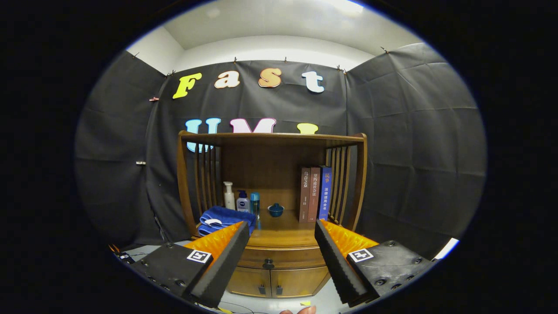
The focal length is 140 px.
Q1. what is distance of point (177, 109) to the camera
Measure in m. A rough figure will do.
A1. Approximately 0.92 m.

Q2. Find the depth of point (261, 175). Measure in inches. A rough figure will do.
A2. Approximately 28 in.

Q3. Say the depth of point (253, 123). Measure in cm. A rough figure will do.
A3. Approximately 99 cm.

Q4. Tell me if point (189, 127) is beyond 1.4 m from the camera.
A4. No.

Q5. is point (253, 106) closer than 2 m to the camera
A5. Yes.

